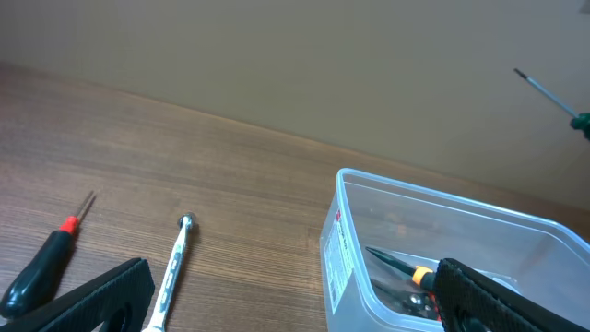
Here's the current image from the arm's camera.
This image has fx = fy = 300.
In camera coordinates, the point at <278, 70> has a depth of 0.556 meters.
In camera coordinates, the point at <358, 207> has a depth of 0.357 meters.
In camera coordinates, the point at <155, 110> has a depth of 0.542 meters.
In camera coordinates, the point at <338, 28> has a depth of 0.519 meters.
